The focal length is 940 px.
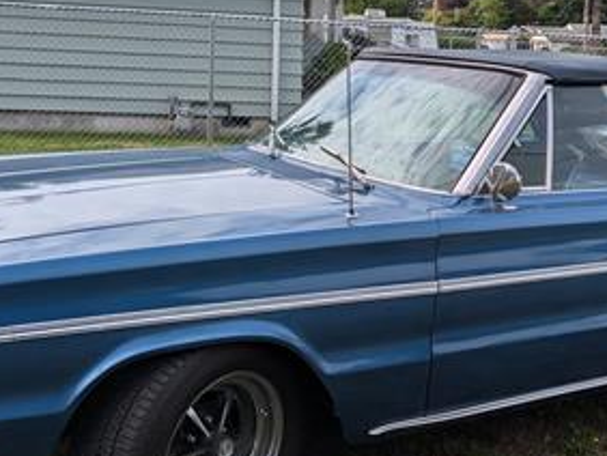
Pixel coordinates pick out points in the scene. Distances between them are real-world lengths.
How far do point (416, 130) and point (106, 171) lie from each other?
47.6 inches

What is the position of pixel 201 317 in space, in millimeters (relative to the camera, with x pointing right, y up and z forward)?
(-277, -244, 2702)

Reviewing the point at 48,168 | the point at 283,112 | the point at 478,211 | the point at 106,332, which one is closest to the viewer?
the point at 106,332

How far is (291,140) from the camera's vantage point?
4.09 metres

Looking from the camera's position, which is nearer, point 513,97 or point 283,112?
point 513,97

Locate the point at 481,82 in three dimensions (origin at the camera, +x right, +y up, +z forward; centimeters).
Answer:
(69, 56, 354)

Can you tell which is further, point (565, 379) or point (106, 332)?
point (565, 379)

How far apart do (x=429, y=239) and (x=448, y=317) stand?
10.4 inches

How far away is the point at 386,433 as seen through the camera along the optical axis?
3.06m

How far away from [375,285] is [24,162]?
69.9 inches

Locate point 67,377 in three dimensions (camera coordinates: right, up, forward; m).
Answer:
(-0.60, -0.38, 2.59)

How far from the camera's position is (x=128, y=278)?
2.63m

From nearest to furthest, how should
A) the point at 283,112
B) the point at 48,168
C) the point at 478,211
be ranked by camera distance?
the point at 478,211
the point at 48,168
the point at 283,112

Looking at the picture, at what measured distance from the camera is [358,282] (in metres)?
2.89

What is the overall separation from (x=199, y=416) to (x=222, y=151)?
164cm

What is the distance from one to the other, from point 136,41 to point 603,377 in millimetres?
10950

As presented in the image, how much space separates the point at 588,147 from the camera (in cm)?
352

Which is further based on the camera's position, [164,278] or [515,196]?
[515,196]

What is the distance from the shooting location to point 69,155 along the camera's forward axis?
410 cm

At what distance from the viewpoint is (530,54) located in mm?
3752

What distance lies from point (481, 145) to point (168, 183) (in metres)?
1.14

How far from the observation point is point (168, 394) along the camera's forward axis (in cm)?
269

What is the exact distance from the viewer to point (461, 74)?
3.65m
